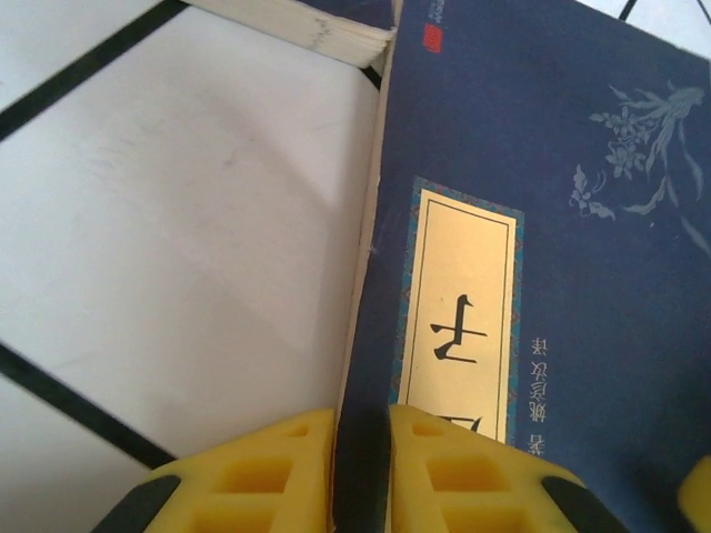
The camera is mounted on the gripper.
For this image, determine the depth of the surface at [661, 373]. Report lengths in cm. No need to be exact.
Depth: 12 cm.

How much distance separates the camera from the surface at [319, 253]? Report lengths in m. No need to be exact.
The depth is 0.10 m.

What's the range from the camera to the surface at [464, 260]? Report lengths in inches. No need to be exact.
Its depth is about 4 in.

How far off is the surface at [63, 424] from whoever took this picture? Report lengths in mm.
It's roughly 72 mm from the lens.

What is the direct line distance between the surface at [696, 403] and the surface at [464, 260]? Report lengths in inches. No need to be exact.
Straight line: 3 in.

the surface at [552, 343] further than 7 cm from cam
yep

